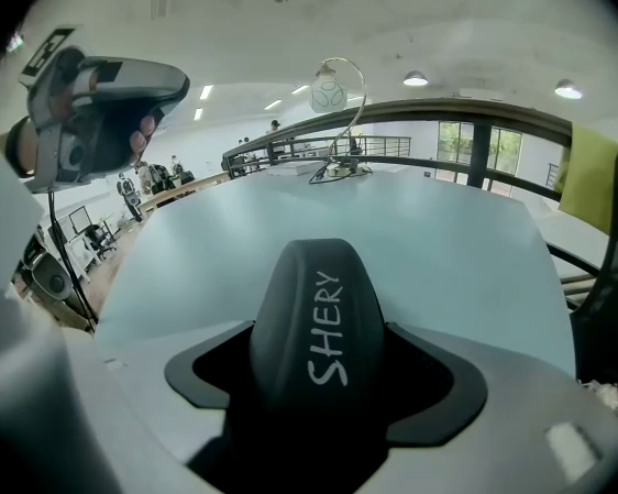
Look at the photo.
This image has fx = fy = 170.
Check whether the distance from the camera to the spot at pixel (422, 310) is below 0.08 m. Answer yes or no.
No
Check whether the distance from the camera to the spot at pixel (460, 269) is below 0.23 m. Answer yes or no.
Yes
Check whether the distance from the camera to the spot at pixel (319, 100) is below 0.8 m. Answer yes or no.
Yes
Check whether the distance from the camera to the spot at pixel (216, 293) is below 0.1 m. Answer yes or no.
No
